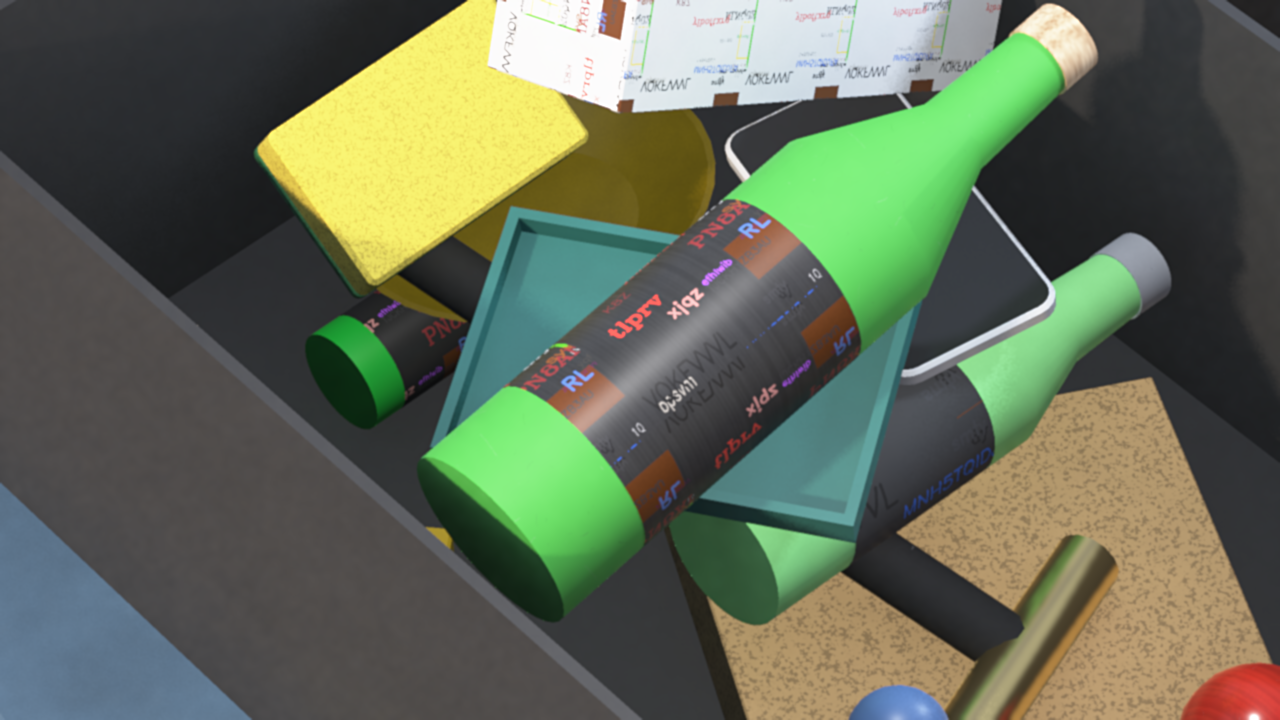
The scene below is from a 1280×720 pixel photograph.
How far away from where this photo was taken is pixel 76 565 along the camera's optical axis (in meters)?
1.792

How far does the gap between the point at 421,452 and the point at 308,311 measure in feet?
0.300

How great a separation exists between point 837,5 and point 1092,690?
28.1 centimetres

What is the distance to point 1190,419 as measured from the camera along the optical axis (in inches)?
72.62

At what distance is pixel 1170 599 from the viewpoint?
5.681 ft

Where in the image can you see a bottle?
(728, 331)

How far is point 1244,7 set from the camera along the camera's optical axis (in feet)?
7.040

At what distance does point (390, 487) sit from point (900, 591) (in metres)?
0.241

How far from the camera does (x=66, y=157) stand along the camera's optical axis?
177.1cm

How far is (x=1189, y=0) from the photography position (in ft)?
5.599

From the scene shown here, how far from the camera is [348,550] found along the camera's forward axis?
157.8 centimetres

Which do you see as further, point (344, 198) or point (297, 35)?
point (297, 35)

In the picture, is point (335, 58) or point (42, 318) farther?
point (335, 58)

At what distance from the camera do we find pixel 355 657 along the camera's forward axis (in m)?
1.627

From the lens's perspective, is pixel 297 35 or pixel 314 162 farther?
pixel 297 35

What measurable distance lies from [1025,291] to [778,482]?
0.428ft

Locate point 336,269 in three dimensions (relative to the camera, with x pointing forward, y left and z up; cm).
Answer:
(170.1, 11.7, 3.5)

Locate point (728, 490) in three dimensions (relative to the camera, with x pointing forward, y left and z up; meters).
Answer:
(1.633, -0.033, -0.048)
